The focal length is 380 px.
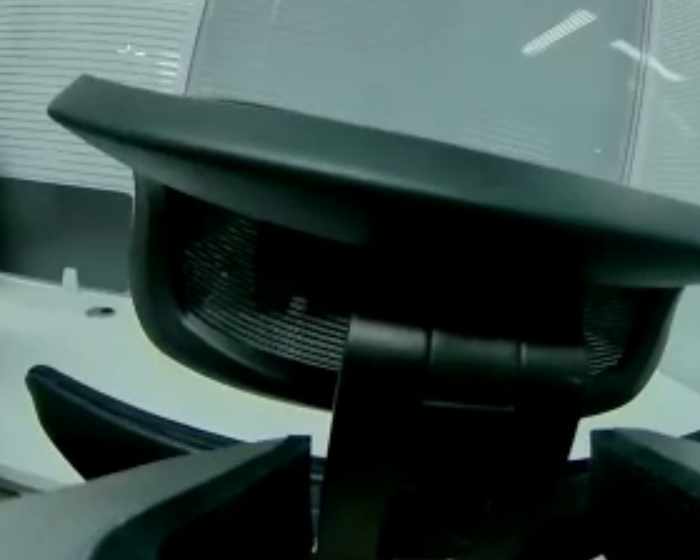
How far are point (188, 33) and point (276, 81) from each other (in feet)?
0.814

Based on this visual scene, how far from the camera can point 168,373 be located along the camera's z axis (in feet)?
2.100

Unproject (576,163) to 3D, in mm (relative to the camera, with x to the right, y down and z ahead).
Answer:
(645, -344, 930)

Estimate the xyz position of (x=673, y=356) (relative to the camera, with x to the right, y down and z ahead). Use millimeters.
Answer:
(829, 221, 745)

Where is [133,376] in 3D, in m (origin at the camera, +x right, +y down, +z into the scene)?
(-0.362, 0.158, 0.617)

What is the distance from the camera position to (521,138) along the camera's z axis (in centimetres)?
90.8

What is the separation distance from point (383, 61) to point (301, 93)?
216 mm

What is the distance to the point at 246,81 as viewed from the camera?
84.8 cm

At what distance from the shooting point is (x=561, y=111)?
2.923ft

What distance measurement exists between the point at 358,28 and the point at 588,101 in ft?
2.270

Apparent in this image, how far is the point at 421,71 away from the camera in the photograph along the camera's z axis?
857 mm

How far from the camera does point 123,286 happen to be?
3.044ft

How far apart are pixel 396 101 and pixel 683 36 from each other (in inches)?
34.99

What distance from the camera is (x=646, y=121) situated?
85.5 centimetres

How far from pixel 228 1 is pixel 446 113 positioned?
0.607m

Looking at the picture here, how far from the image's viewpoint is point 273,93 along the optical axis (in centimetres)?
85.8

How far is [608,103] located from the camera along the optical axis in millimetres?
889

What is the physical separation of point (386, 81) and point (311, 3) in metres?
0.268
